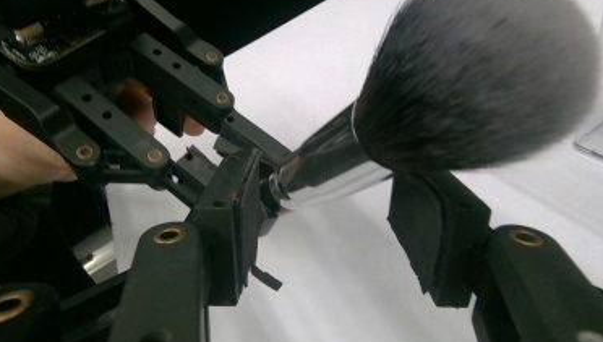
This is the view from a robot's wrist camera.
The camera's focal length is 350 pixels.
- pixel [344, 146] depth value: 3 in.
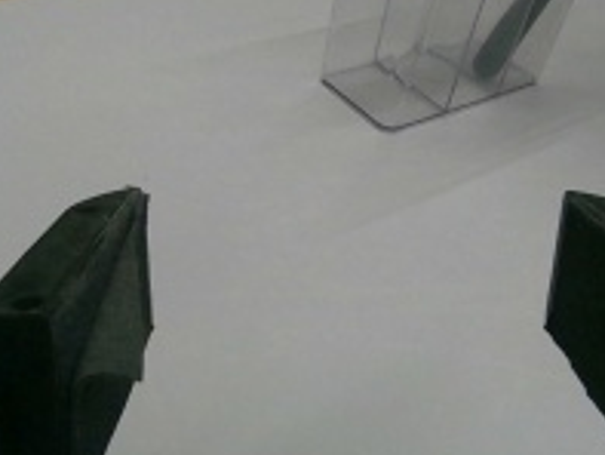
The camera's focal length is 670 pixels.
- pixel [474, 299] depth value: 13 in.
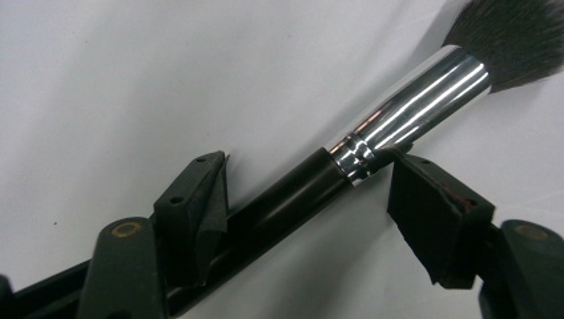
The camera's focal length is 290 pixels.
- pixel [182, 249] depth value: 3 in.
